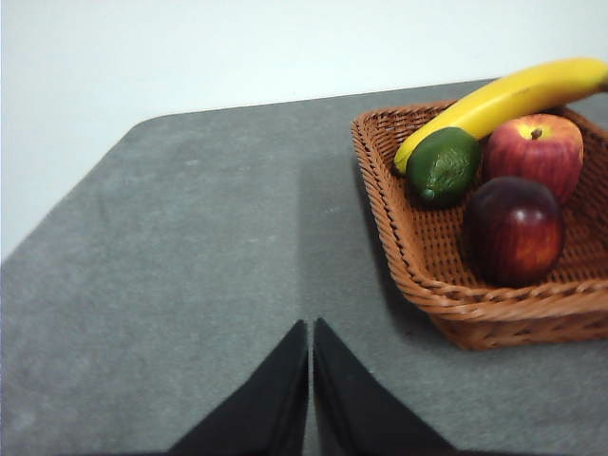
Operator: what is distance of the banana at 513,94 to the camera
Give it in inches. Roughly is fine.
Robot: It's 15 inches away.
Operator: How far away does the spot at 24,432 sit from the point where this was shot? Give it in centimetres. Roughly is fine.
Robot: Looks like 24 centimetres.
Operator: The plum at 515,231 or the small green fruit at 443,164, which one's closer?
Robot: The nearer one is the plum.
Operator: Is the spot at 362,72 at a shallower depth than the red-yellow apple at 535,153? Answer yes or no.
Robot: No
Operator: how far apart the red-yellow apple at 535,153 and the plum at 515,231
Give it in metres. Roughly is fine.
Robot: About 0.09 metres.
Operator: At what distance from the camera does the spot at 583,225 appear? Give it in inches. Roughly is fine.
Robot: About 13 inches from the camera.
